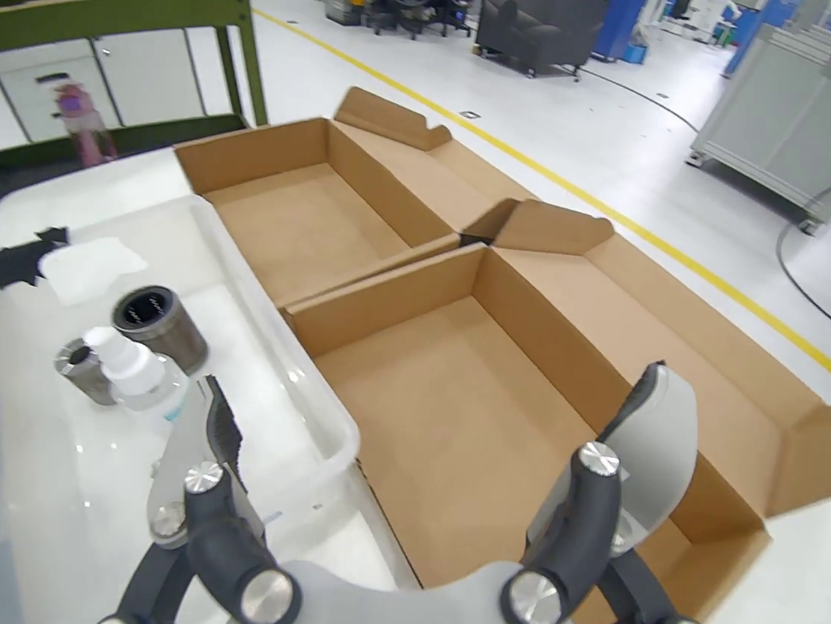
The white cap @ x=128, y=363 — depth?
About 20.3 cm from the camera.
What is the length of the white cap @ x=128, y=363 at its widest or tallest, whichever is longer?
Around 4.8 cm, longest side.
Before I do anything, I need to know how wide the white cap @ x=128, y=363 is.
Just about 2.5 cm.
